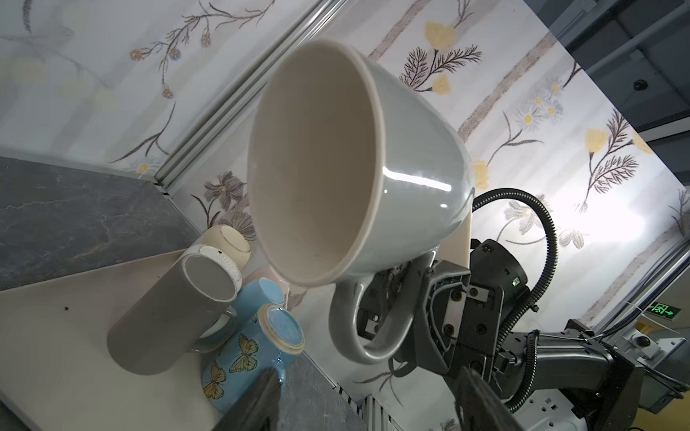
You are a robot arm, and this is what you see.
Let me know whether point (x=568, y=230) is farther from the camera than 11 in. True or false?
True.
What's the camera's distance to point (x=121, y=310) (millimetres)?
About 370 mm.
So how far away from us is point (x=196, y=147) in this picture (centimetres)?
About 72.1 cm.
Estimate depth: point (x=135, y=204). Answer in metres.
About 0.553 m.
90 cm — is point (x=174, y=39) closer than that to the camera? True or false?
True.
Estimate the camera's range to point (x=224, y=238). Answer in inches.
About 19.5 in.
